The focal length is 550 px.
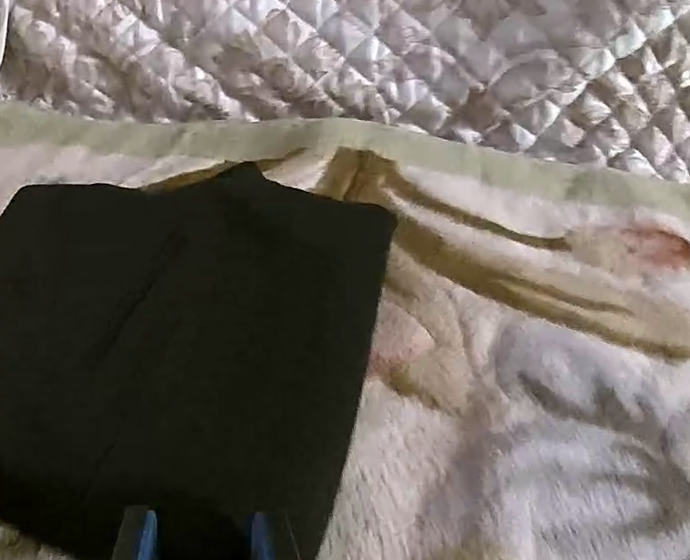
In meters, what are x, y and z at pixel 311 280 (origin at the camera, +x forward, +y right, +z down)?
(0.214, -0.013, 0.000)

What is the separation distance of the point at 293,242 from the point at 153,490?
4.91 inches

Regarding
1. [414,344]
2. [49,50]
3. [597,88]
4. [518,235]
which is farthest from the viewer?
[49,50]

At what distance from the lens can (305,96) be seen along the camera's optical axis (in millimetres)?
460

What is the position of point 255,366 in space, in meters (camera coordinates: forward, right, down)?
(0.177, -0.029, 0.028)

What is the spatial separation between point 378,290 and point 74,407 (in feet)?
0.40

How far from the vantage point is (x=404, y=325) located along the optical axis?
0.24 meters

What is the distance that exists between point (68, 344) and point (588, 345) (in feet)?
0.72

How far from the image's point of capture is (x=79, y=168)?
0.39 metres

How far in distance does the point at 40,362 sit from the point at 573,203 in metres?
0.34

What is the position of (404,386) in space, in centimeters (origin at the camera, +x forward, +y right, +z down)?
(21.5, 2.4, 4.1)

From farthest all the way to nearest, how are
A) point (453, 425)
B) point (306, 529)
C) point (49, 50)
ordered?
point (49, 50)
point (453, 425)
point (306, 529)

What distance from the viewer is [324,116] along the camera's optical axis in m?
0.46

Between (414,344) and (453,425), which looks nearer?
(453,425)

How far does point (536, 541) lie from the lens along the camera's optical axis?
156 mm

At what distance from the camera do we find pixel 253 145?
16.24 inches

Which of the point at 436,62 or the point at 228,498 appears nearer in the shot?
the point at 228,498

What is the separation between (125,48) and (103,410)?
1.385ft

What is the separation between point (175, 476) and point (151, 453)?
0.01 metres

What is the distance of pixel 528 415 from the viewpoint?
201mm

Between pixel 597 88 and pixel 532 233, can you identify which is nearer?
pixel 532 233

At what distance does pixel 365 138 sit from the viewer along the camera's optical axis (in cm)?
39.2

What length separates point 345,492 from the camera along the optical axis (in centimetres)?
17.2
